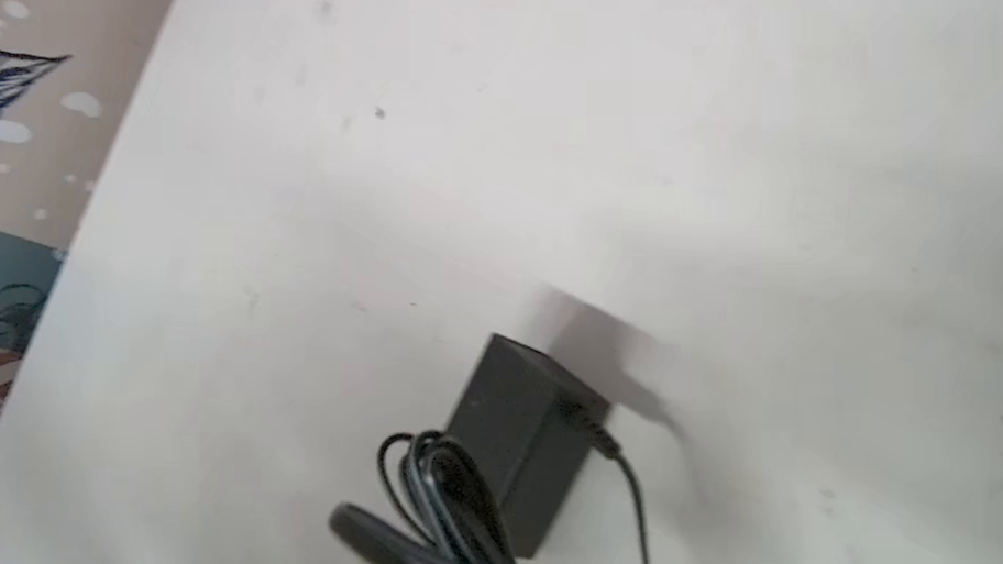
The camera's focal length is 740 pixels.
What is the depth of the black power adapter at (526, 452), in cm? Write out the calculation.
Actual size: about 4.1 cm
Edges: (453, 411), (573, 478)
Size in pixels = sqrt((573 - 453)^2 + (478 - 411)^2) = 137 px
Depth = focal length * actual size / size in pixels = 740 * 4.1 / 137 = 22.1 cm
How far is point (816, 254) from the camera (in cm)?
19.0
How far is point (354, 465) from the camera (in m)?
0.28
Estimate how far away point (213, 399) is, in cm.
36.5
